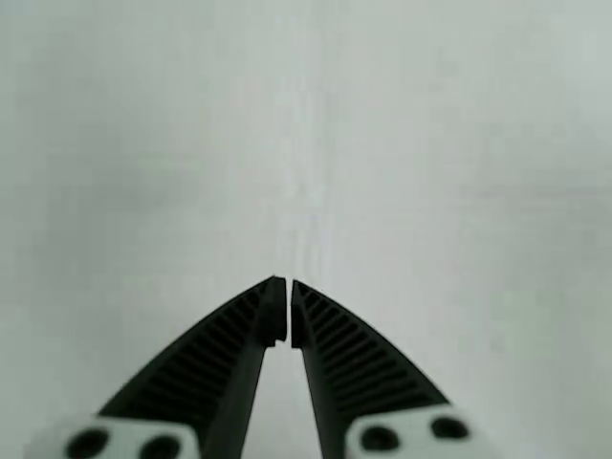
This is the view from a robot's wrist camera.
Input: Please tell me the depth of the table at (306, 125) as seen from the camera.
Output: 27.7 cm
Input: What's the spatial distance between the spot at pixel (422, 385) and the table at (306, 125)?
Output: 21.6 cm
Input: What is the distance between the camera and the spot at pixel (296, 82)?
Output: 27.7 cm
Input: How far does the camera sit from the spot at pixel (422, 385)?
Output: 8.7 cm
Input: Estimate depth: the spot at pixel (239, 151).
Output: 28.5 cm
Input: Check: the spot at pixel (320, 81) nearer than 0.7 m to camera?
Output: yes
